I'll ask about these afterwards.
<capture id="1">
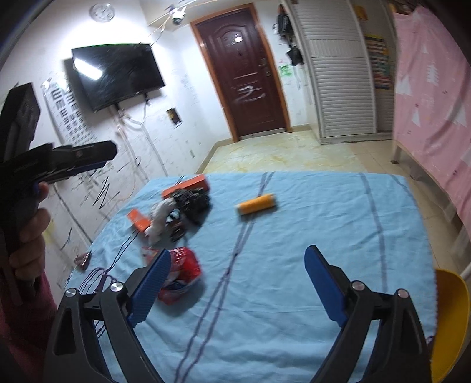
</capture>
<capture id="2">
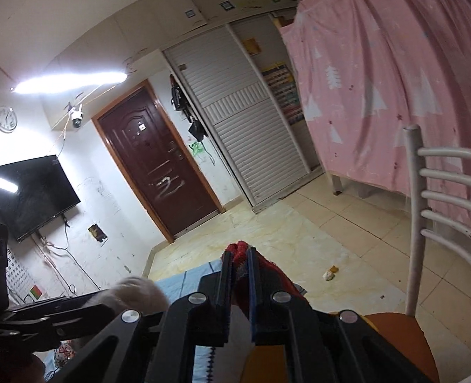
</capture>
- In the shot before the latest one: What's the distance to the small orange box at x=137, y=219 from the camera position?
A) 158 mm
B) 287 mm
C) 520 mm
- B
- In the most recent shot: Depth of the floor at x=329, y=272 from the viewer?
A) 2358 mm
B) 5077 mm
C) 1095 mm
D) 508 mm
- C
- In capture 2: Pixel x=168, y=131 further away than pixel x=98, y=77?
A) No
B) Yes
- B
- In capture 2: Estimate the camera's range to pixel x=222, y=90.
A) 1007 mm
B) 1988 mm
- B
